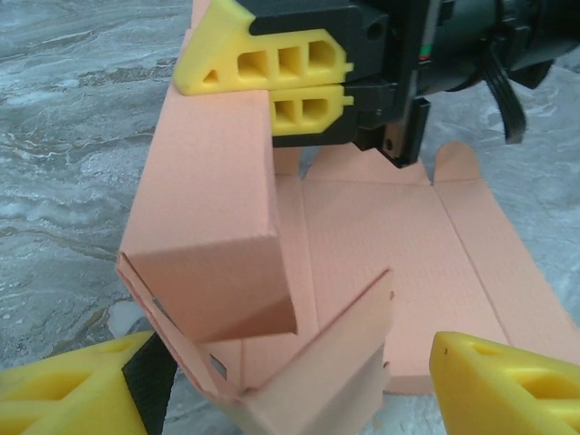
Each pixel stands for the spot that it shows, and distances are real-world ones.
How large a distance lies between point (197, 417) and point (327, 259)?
0.104m

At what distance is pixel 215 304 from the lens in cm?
8.9

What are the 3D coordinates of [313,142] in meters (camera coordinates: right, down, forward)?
(0.010, -0.031, 0.150)

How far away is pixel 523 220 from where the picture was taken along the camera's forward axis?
0.844 ft

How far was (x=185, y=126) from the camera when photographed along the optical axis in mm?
115

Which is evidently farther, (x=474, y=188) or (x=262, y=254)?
(x=474, y=188)

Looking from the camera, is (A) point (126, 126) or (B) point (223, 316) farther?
(A) point (126, 126)

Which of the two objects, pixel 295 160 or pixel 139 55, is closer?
pixel 295 160

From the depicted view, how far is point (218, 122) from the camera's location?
11.5cm

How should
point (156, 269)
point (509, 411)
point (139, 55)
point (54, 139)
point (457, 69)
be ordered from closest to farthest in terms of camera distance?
point (509, 411) < point (156, 269) < point (457, 69) < point (54, 139) < point (139, 55)

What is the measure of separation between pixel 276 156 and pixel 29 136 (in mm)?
176

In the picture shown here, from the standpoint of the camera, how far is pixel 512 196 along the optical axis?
27.5 centimetres

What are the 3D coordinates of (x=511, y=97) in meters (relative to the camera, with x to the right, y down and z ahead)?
(0.098, -0.053, 0.155)

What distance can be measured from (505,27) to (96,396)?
0.617ft

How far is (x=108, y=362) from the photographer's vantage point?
72 mm

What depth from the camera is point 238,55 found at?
12.1 cm

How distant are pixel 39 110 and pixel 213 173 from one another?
258 mm

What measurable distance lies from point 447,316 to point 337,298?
0.205ft

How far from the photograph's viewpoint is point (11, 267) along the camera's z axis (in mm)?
186

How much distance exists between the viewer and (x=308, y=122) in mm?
143

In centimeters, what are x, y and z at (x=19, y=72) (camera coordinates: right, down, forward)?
(-23.3, -12.5, 30.7)

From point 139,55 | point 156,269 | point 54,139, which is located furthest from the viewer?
point 139,55
